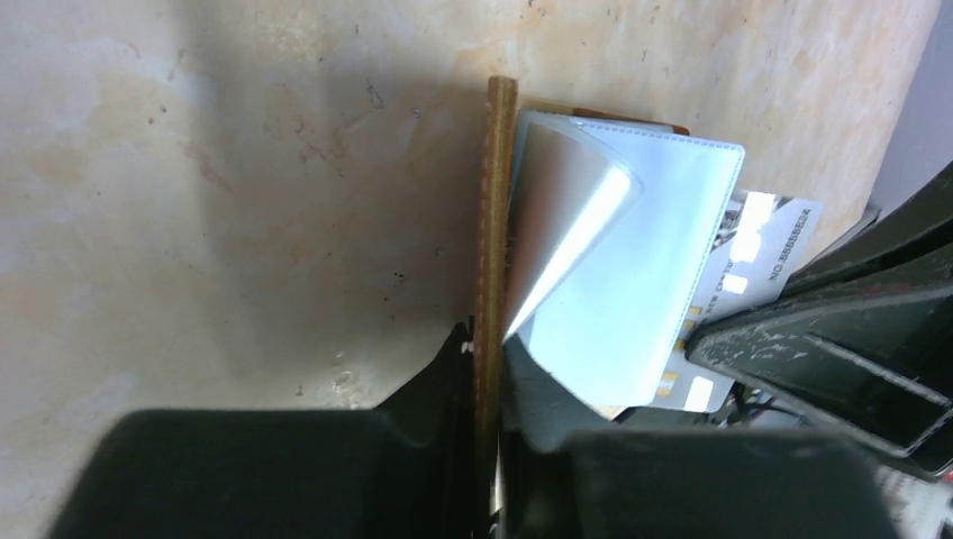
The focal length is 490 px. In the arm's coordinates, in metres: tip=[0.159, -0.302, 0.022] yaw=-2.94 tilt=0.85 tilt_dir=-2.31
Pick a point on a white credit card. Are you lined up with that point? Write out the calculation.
White credit card: at (767, 238)
Spot straight below the gripper: (461, 319)
Gap right in the picture ≈ 0.071 m
Gap up in the picture ≈ 0.027 m
Picture right, in the arm's axes = (cos(yaw), sin(yaw)) = (cos(-2.94), sin(-2.94)) = (-0.980, -0.200)
Picture up, in the arm's axes = (-sin(yaw), cos(yaw)) = (0.200, -0.980)
Move = gap right * picture right + gap up * picture up = 0.071 * (-0.980, -0.200) + 0.027 * (0.200, -0.980) = (-0.064, -0.041) m
Goal = tip + move = (0.159, -0.302) + (-0.064, -0.041) = (0.095, -0.343) m
Length of the move = sqrt((-0.064)^2 + (-0.041)^2) = 0.076 m
Lined up (within 0.02 m)? 0.076 >= 0.02, so no
